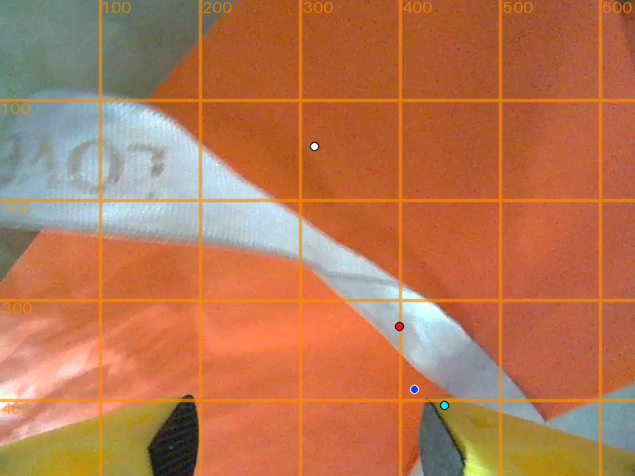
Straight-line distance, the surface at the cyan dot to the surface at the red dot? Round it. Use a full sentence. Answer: The surface at the red dot lies at a distance from the surface at the cyan dot of about 8cm.
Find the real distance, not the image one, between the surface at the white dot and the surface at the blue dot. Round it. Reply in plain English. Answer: Straight-line distance, the surface at the white dot to the surface at the blue dot: 13cm.
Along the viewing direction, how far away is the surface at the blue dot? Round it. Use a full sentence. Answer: The surface at the blue dot sits 20cm from the camera.
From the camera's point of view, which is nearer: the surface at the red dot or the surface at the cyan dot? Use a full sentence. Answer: Out of the surface at the red dot and the surface at the cyan dot, closest to the camera is the surface at the cyan dot.
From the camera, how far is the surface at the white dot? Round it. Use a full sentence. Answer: The camera sees the surface at the white dot at a depth of 11cm.
